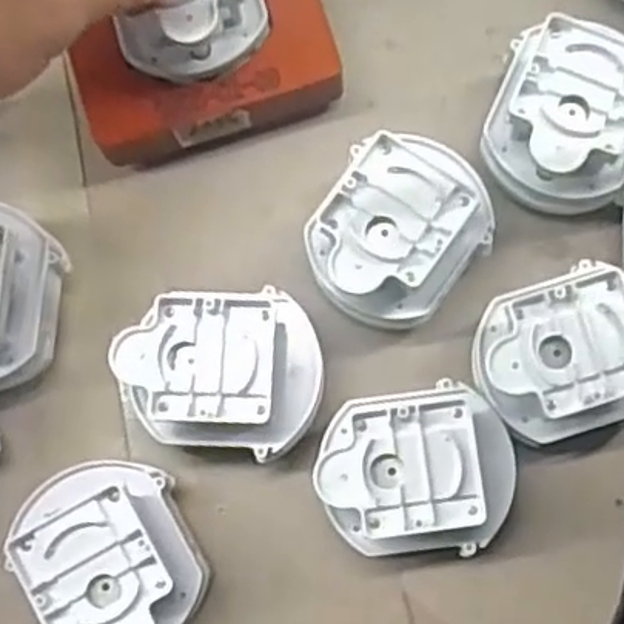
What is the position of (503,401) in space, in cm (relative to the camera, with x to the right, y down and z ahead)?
(7.0, 3.3, 34.0)

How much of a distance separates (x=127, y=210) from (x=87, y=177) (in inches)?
0.84

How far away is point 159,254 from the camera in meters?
0.384

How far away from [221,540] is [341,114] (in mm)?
181

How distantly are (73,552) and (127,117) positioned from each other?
0.164 m

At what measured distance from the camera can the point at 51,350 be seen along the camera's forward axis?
371 millimetres

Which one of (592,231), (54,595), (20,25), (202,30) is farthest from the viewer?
(592,231)

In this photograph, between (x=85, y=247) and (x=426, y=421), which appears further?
(x=85, y=247)

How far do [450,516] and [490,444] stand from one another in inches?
1.43

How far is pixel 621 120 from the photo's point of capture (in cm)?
33.7

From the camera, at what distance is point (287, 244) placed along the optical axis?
38.1cm

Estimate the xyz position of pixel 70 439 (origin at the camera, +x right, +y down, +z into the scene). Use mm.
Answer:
(-95, 51, 373)

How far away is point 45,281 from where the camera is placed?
0.363m

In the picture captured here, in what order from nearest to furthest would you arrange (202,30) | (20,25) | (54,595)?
(20,25), (54,595), (202,30)

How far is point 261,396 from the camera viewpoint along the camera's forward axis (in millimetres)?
325

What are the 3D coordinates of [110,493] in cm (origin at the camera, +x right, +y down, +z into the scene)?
(-6.9, 6.3, 32.1)

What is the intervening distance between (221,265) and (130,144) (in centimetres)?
5.7

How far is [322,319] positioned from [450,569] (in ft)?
0.360

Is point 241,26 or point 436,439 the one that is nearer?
point 436,439

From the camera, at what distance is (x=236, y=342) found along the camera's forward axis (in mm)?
330

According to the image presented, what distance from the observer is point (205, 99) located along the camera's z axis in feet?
1.221

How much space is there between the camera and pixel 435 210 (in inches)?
13.18
